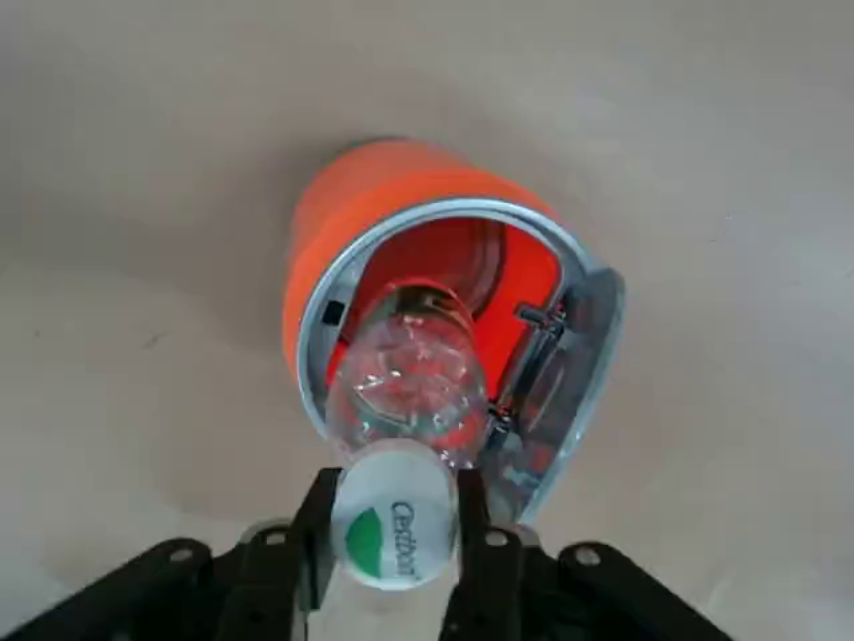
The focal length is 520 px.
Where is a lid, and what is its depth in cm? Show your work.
Location: (395, 500)
Endpoints: (393, 440), (393, 589)
Apparent size = 589 - 440 = 149 px
Actual size ≈ 3.7 cm
Depth = focal length × actual size / apparent size = 520 × 3.7 / 149 = 12.9 cm
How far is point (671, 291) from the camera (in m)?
0.523
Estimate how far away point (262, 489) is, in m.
0.514
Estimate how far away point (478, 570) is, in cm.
9.7
